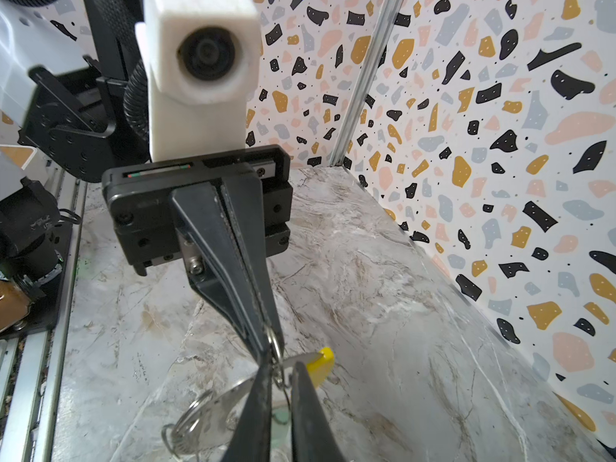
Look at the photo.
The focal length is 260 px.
* **point-to-point distance point (113, 334)–point (384, 396) (cm):** 40.5
* **Euclidean point (288, 141)–point (442, 395) (cm):** 68.9
* **point (442, 395) camera range (cm):** 43.4
* **camera depth of point (113, 334) (cm):** 34.3
* **closer to viewer point (384, 396) vs point (305, 290):** point (384, 396)
